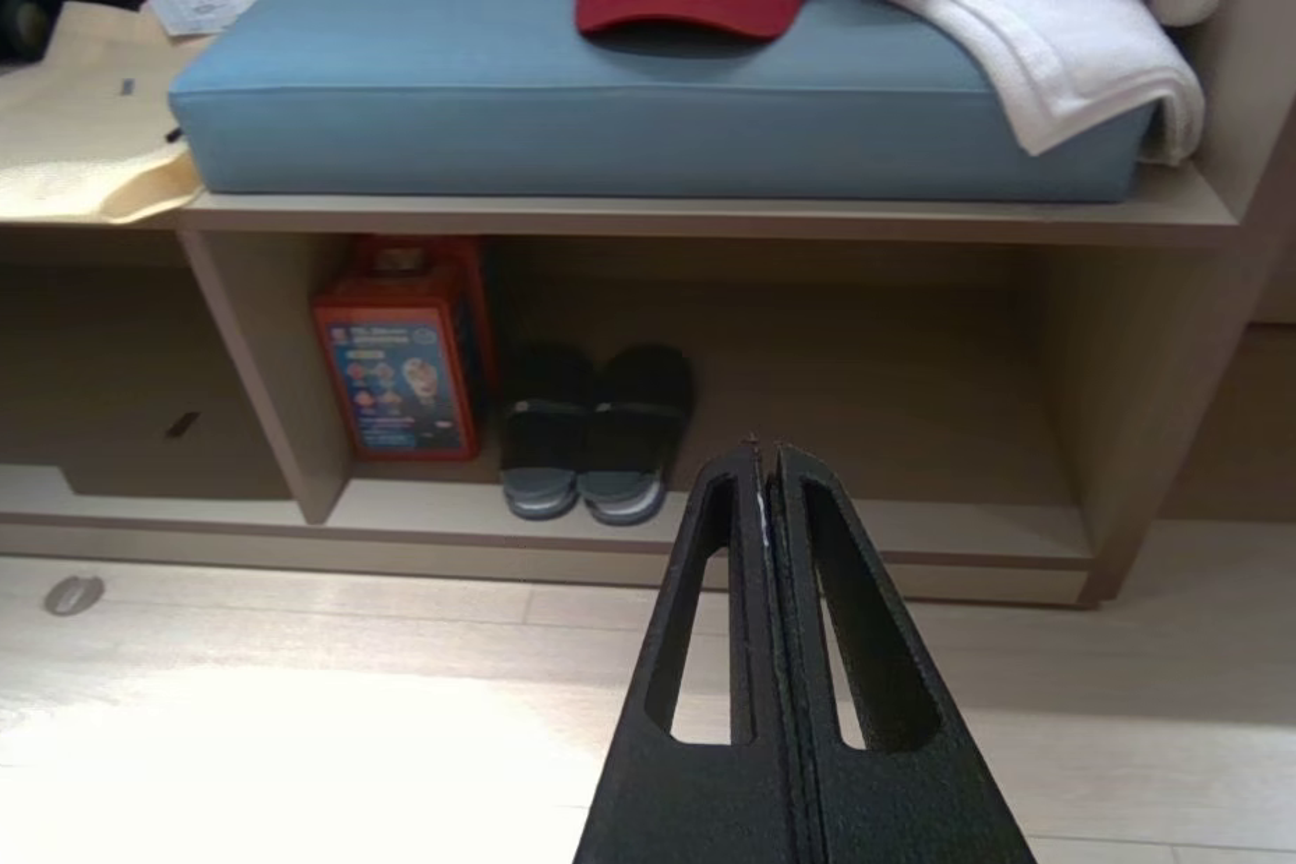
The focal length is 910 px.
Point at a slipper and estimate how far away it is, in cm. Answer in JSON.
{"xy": [642, 413], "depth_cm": 101.1}
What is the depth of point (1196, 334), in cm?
71.4
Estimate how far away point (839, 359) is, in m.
1.125
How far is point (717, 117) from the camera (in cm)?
64.8
